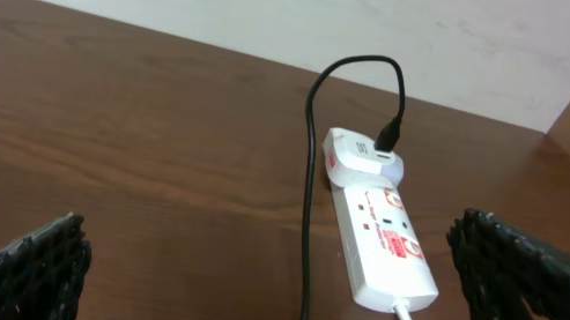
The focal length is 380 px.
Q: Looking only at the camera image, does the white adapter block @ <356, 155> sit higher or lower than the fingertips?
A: Higher.
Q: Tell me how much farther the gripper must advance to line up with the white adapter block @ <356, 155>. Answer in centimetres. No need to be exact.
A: Approximately 23 cm.
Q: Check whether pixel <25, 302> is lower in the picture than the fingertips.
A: Yes.
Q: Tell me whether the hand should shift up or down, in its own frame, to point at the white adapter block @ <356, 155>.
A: Down.
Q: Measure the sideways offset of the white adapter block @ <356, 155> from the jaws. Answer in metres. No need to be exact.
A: Right: 0.09 m.
